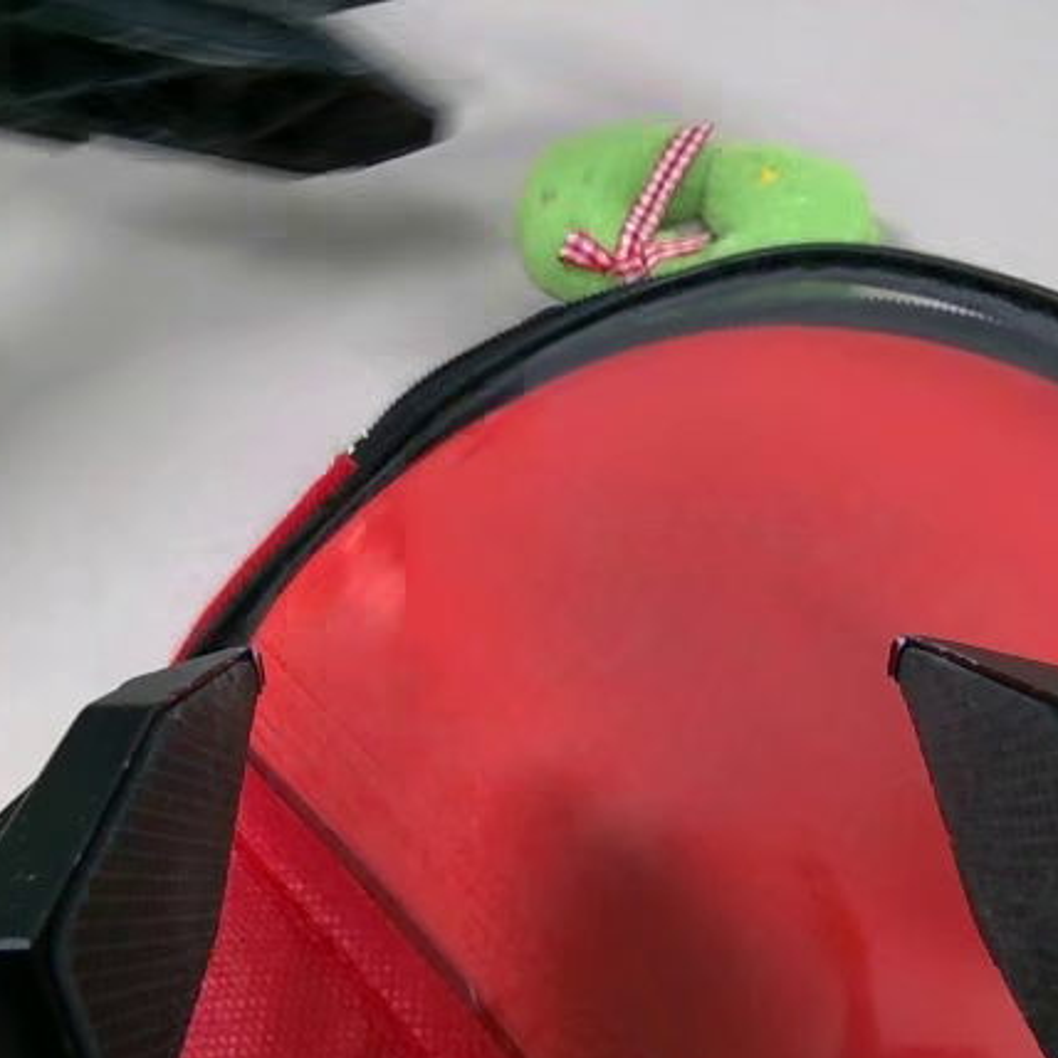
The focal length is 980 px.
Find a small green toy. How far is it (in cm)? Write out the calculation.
Position in the image: (629, 198)
Edge pixels: (518, 226), (838, 164)
Apparent size = √((838 - 518)² + (226 - 164)²) = 326 px
Actual size ≈ 7.3 cm
Depth = focal length · actual size / apparent size = 980 · 7.3 / 326 = 21.9 cm
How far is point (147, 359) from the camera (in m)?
0.243
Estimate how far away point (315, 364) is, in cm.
23.0
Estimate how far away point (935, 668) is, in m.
0.097
